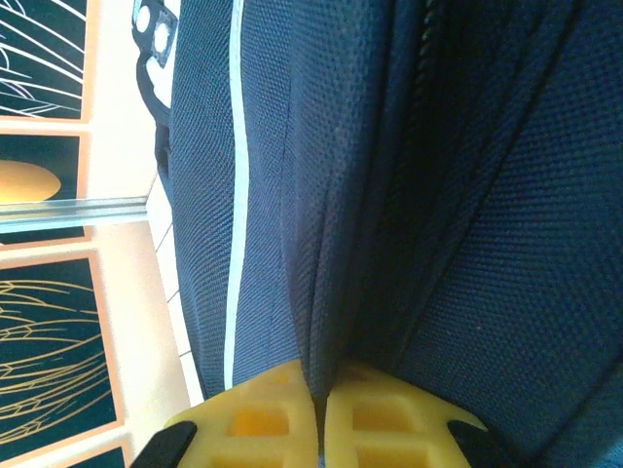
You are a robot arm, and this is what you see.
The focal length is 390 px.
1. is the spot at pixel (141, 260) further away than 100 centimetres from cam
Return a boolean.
False
